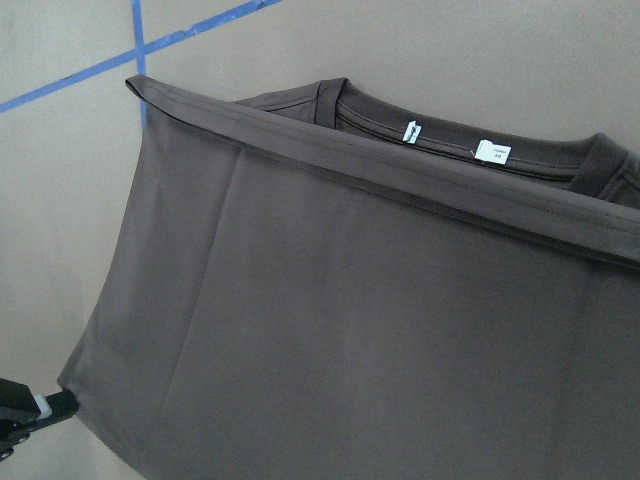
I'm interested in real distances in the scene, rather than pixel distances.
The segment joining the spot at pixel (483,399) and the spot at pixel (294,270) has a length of 15 cm.
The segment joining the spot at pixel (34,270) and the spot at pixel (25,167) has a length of 11 cm.
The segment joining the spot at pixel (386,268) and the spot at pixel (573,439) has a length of 15 cm.
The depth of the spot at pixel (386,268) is 32 cm.
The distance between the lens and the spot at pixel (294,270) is 34 cm.
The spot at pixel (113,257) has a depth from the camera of 41 cm.
